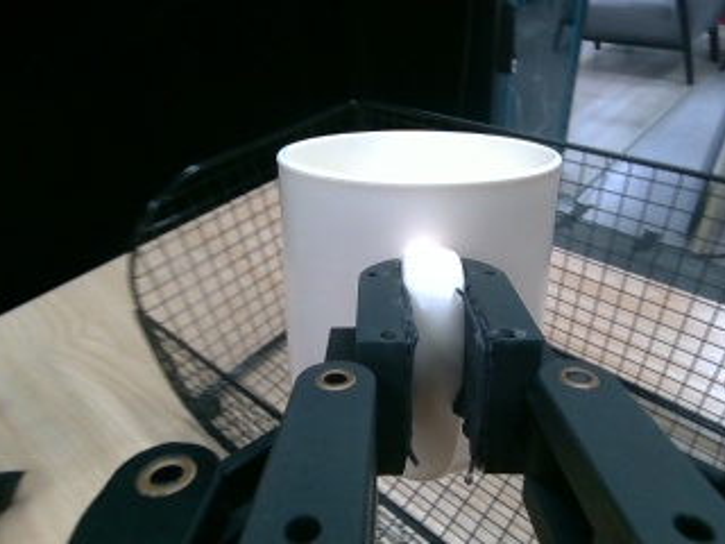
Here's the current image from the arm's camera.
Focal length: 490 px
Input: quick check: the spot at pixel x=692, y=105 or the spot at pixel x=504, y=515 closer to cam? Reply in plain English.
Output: The nearer one is the spot at pixel x=504, y=515.
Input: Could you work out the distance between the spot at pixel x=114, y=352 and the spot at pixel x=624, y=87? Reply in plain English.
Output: ~263.7 cm
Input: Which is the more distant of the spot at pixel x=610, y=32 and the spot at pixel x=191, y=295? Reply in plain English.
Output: It's the spot at pixel x=610, y=32.
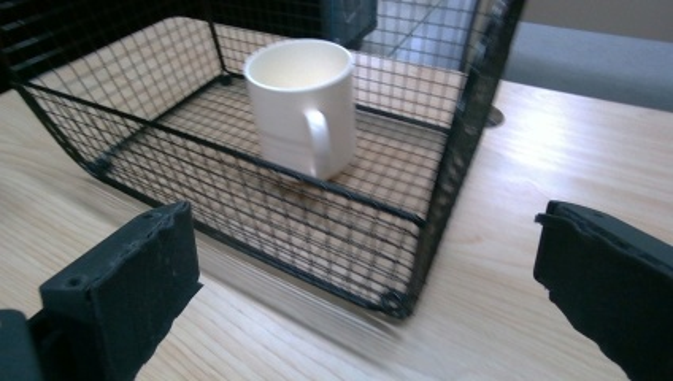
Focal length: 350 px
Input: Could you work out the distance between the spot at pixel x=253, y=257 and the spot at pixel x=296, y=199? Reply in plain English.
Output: ~6.3 cm
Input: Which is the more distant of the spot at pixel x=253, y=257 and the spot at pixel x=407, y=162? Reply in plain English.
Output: It's the spot at pixel x=407, y=162.
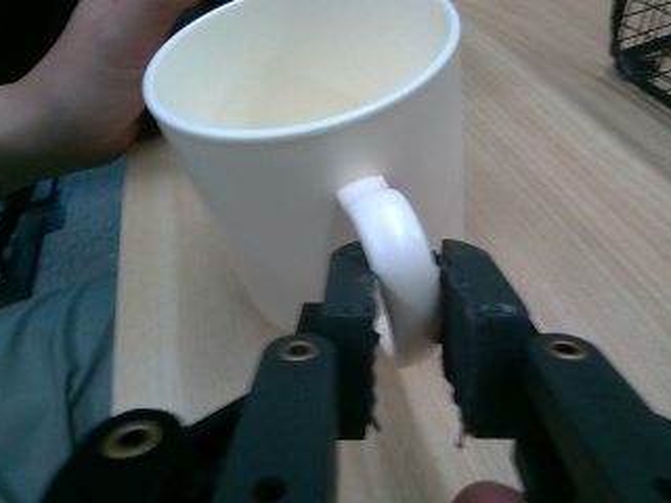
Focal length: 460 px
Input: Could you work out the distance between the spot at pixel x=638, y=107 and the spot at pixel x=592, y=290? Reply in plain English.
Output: ~11.5 cm
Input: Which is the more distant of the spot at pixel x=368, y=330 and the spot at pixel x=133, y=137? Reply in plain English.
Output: It's the spot at pixel x=133, y=137.
